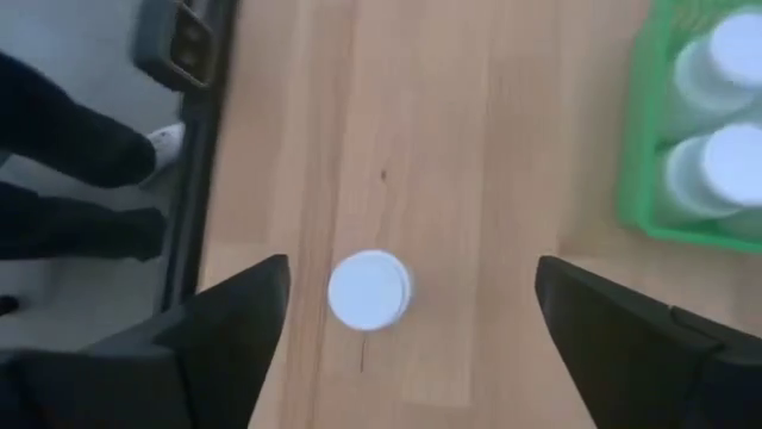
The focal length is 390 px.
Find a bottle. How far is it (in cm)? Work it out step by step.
Location: (710, 167)
Edge pixels: (708, 135), (708, 218)
Apparent span = 218 − 135 = 83 px
True span ≈ 3.9 cm
Distance from the camera = focal length × true span ÷ apparent span = 390 × 3.9 ÷ 83 = 18.3 cm
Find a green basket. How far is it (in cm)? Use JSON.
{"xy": [681, 18], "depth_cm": 23.5}
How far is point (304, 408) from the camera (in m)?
0.257
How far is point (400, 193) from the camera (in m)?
0.265
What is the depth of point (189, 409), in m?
0.062
